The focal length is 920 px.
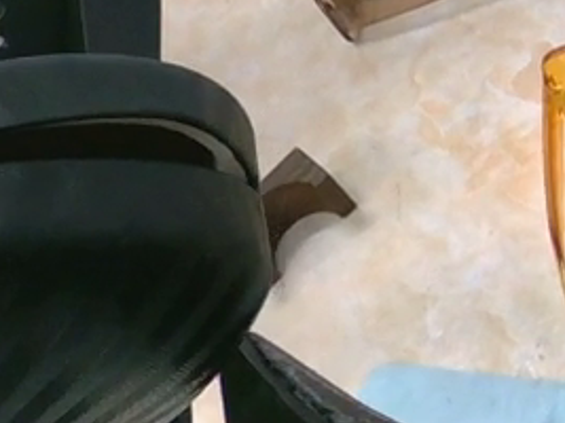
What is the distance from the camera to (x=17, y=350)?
101mm

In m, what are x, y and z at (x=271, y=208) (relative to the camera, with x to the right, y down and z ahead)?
(-0.007, -0.001, 0.470)

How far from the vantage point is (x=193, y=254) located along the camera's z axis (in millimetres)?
105

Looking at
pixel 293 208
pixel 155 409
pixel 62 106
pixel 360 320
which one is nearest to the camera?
pixel 62 106

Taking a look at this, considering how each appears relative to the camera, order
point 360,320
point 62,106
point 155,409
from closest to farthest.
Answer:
1. point 62,106
2. point 155,409
3. point 360,320

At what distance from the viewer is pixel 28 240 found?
0.311 ft

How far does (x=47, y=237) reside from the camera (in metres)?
0.10

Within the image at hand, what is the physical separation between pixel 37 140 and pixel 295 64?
0.45m

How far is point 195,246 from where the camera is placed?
10.5 cm

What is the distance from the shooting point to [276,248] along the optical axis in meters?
0.48

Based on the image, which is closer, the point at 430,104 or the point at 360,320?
the point at 360,320

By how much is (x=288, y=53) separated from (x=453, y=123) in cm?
12.3

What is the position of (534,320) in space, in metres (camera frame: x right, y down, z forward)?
(0.096, 0.043, 0.399)

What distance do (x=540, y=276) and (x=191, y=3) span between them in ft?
1.04

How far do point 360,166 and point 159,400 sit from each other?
14.47 inches

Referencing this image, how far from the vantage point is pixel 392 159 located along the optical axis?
475 mm

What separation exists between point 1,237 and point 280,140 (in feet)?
1.40

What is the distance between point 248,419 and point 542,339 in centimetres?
27.9

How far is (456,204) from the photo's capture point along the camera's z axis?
1.457 feet

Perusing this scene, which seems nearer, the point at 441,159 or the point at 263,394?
the point at 263,394

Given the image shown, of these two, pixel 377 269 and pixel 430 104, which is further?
pixel 430 104

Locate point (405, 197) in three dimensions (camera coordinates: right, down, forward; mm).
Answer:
(54, -6, 459)

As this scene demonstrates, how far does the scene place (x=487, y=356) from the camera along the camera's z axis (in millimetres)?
400
